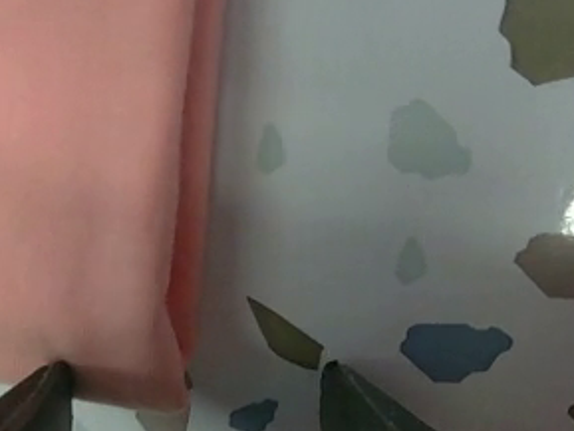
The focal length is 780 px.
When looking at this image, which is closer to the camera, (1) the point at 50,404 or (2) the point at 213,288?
(1) the point at 50,404

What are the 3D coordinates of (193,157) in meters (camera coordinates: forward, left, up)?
(0.137, 0.016, 0.010)

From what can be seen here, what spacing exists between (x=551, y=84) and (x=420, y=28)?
22 millimetres

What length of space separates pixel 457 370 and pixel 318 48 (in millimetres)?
63

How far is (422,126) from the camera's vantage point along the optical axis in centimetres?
13.3

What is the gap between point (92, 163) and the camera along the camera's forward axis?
133mm

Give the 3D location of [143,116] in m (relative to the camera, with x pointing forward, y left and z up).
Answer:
(0.129, 0.024, 0.016)

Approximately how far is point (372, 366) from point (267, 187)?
0.129ft

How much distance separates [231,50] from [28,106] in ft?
0.116

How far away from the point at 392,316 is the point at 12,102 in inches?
3.02

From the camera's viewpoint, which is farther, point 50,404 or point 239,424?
point 239,424

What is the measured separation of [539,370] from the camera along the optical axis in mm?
142

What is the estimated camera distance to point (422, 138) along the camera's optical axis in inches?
5.24

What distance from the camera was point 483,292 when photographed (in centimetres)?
14.0

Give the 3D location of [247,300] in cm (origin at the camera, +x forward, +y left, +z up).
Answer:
(14.9, 0.8, -1.6)

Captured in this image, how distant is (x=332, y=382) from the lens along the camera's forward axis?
13.8 centimetres

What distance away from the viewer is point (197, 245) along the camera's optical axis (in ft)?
0.471

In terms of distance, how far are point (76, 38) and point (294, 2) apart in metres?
0.036

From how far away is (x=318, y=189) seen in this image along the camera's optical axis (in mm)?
139

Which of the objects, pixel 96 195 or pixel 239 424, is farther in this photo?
pixel 239 424

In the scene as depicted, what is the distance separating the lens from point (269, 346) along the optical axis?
0.495ft
